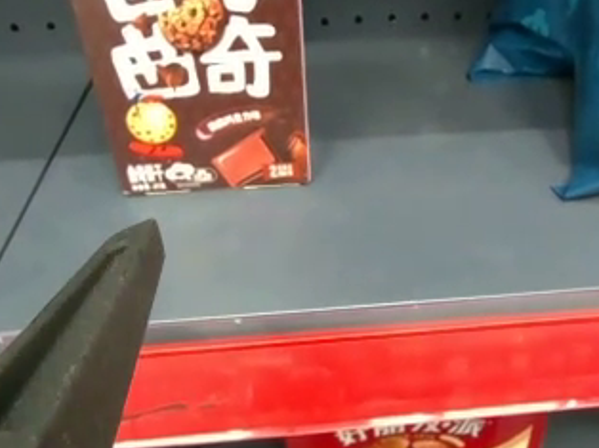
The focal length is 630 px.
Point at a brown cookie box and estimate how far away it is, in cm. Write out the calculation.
Location: (203, 52)
Edge pixels: (86, 58), (301, 46)
Span in the image = √((301 - 86)² + (58 - 46)²) = 215 px
Real span ≈ 9.4 cm
Distance from the camera = focal length × real span / span in the image = 630 × 9.4 / 215 = 27.5 cm
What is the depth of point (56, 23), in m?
0.45
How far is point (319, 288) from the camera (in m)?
0.25
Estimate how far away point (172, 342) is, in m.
0.24
